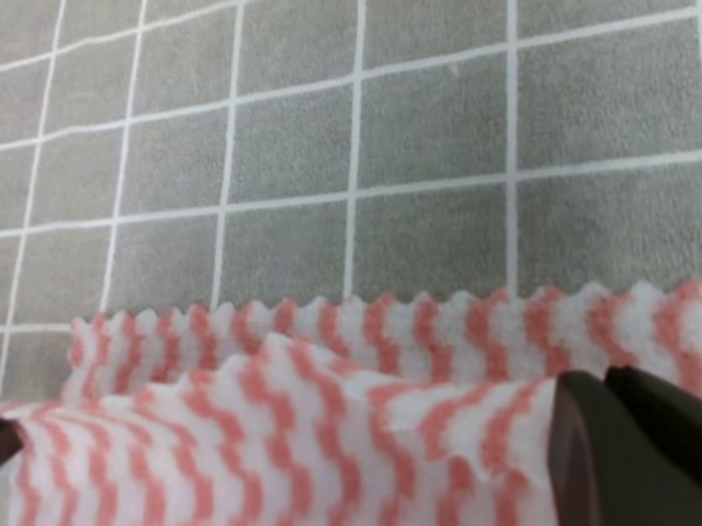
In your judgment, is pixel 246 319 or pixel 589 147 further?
pixel 246 319

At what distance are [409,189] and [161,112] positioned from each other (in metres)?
0.104

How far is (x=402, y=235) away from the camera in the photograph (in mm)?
190

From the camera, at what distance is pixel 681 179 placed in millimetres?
161

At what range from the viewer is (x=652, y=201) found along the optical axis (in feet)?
0.534

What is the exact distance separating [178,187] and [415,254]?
0.092m

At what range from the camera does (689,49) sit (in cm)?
16.6

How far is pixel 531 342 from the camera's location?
16.8 cm

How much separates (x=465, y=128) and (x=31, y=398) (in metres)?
0.175

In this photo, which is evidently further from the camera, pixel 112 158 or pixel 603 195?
pixel 112 158

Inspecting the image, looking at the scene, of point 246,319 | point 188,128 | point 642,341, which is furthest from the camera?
point 188,128

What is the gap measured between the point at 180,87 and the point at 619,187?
0.504 feet

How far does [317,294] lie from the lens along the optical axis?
19.8 centimetres

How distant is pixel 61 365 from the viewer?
236mm

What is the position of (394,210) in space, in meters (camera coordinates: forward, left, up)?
(0.193, -0.016, 0.020)

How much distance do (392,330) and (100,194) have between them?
0.421 feet

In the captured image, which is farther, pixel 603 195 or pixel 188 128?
pixel 188 128

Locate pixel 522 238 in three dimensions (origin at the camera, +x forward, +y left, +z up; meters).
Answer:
(0.174, -0.048, 0.011)

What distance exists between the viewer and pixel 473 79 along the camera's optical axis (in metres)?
0.191

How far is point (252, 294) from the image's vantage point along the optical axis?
0.208 metres

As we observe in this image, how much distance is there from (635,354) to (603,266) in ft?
0.073

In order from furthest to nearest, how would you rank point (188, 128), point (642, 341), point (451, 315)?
point (188, 128)
point (451, 315)
point (642, 341)

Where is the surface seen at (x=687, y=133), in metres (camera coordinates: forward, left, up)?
(0.163, -0.084, 0.036)
